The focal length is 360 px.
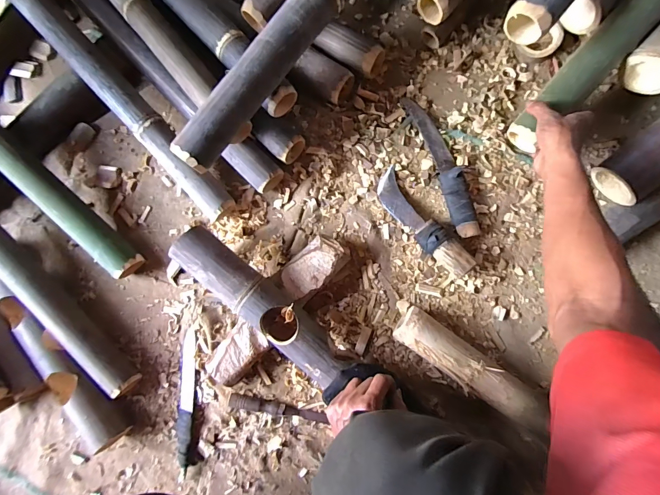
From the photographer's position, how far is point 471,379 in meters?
0.576

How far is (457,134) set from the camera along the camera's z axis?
670 millimetres

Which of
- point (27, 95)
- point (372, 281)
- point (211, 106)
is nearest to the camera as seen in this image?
point (211, 106)

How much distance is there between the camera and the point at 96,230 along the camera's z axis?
0.716 meters

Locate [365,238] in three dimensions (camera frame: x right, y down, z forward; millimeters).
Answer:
(68, -16, 680)

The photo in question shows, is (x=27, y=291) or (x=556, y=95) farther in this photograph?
(x=27, y=291)

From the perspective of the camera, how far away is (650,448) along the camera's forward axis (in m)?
0.199

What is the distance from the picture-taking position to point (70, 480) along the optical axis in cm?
70.1

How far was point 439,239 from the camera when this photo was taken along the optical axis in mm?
618

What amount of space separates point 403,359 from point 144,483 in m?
0.554

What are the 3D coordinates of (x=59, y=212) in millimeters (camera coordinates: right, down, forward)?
(-526, -67, 693)

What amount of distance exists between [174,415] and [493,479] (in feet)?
2.181

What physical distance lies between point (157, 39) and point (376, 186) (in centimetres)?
47.6

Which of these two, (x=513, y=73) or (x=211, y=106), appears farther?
(x=513, y=73)

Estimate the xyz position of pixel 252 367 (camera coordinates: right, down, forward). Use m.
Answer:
(-0.145, 0.226, 0.667)

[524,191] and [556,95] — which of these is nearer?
[556,95]

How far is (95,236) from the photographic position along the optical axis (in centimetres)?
70.6

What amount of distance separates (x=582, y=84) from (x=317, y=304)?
0.560 metres

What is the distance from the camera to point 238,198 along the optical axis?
0.711 metres

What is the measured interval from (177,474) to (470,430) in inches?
21.70

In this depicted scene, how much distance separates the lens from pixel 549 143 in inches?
20.00

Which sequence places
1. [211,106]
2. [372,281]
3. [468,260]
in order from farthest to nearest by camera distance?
[372,281], [468,260], [211,106]

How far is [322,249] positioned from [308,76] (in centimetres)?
32.5
